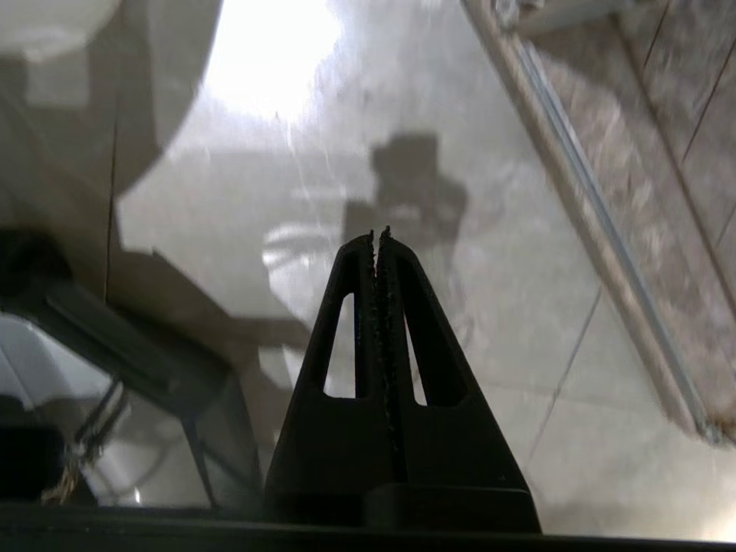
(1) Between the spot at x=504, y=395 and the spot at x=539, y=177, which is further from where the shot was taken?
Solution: The spot at x=504, y=395.
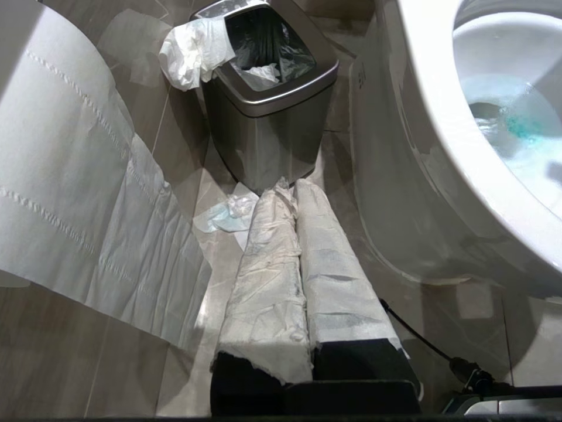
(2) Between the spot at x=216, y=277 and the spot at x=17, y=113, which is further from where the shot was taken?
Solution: The spot at x=216, y=277.
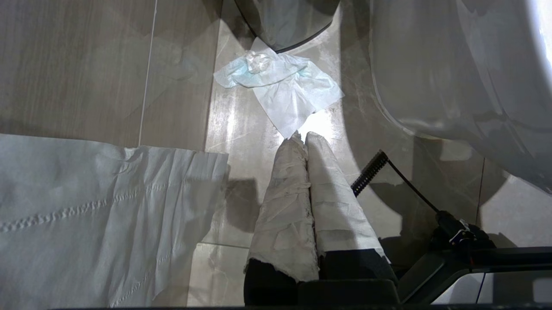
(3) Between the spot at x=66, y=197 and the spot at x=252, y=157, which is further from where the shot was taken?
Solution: The spot at x=252, y=157.
